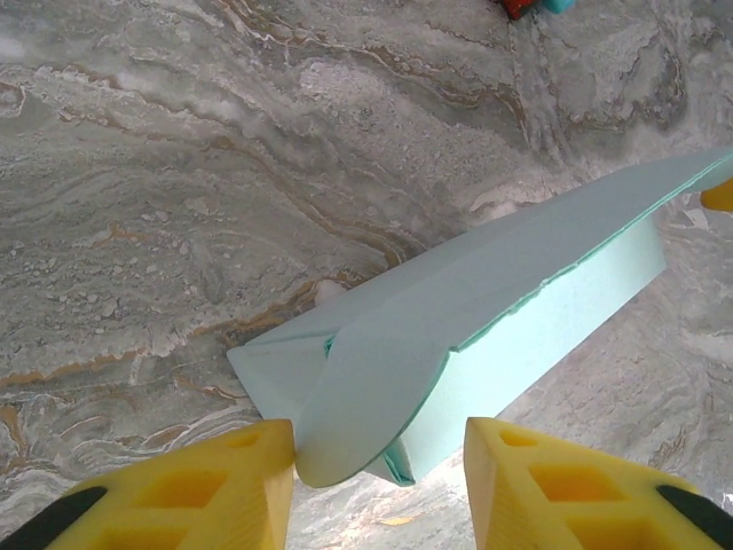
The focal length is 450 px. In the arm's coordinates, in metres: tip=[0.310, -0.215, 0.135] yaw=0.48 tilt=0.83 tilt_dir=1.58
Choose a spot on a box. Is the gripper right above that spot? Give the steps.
Box: at (458, 332)
Where the gripper would land: (256, 421)
Offset right in the picture ≈ 0.012 m
Offset up in the picture ≈ 0.022 m
Picture right, in the arm's axes = (cos(yaw), sin(yaw)) = (cos(0.48), sin(0.48)) = (0.887, 0.462)
Picture up, in the arm's axes = (-sin(yaw), cos(yaw)) = (-0.462, 0.887)
Move = offset right * picture right + offset up * picture up = 0.012 * (0.887, 0.462) + 0.022 * (-0.462, 0.887) = (0.000, 0.025) m
New position = tip + move = (0.310, -0.215) + (0.000, 0.025) = (0.310, -0.190) m
Length of the move = sqrt(0.000^2 + 0.025^2) = 0.025 m
Lined up (within 0.02 m)? 0.025 >= 0.02, so no
